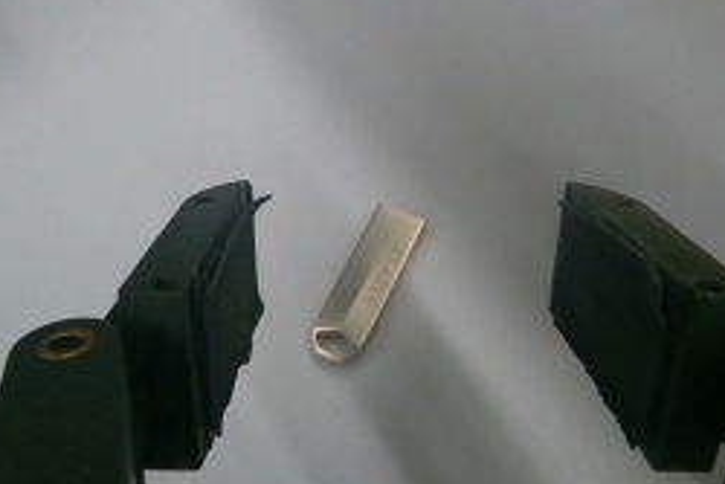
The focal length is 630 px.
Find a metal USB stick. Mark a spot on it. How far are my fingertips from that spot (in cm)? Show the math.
Where the fingertips would meet: at (405, 250), depth ~ 11.2 cm
Metal USB stick: at (366, 282), depth ~ 14.6 cm
Forward = object depth - fingertip depth = 14.6 - 11.2 = 3.4 cm
Right of the fingertips ~ -0.6 cm
Down from the fingertips ~ 0.9 cm
Total distance = sqrt(forward**2 + right**2 + down**2) = sqrt(3.4**2 + (-0.6)**2 + 0.9**2) = 3.6 cm
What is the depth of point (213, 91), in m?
0.175
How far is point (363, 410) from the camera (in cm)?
13.5
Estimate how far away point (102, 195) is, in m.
0.165
